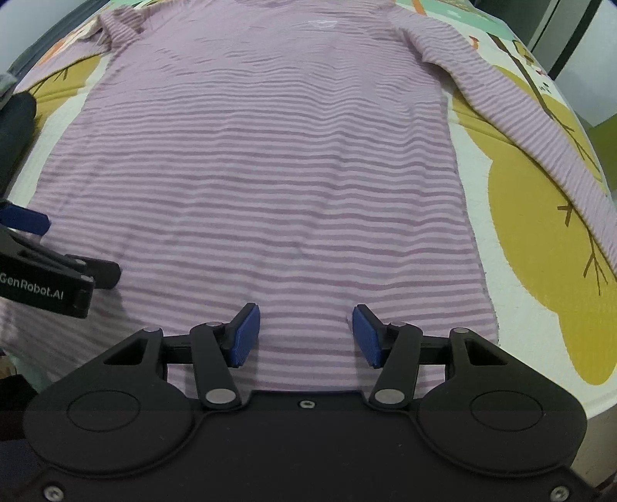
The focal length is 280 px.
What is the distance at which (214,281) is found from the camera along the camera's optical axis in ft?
0.539

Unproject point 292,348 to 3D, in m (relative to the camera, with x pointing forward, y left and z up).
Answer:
(0.153, 0.008, -0.062)

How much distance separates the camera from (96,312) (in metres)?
0.149

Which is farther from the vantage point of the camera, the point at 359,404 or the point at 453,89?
the point at 453,89

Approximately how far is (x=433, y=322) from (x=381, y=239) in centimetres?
6.3

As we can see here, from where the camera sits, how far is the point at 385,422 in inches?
1.84

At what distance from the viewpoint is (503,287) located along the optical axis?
178 mm

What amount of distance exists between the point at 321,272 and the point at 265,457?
135 millimetres

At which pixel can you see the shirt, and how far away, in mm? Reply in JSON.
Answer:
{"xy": [262, 173], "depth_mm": 196}

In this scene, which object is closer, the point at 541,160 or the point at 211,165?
the point at 211,165

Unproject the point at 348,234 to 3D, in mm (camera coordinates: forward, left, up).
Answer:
(182, -27, 2)

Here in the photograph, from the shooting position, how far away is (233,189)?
0.624 feet

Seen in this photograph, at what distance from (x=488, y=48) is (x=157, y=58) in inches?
20.70

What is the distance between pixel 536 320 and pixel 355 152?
200 millimetres

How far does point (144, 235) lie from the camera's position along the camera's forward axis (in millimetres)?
174

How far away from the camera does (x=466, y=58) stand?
27.3 centimetres

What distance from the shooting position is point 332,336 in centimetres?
15.6

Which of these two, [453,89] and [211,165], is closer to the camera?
[211,165]
